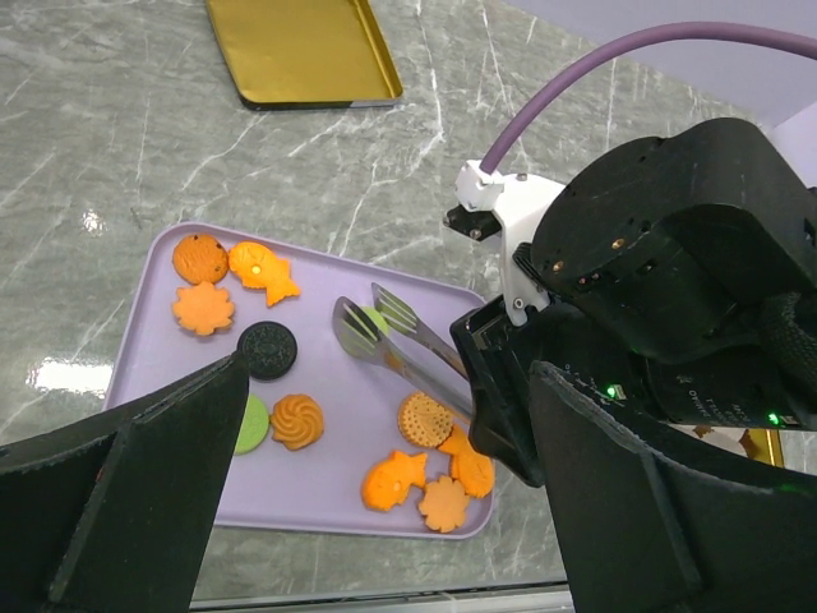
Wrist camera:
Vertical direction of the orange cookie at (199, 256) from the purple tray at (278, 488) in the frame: up
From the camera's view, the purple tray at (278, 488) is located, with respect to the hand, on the left.
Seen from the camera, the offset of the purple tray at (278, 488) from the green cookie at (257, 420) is 1.6 centimetres to the right, 5.0 centimetres down and 0.1 centimetres back.
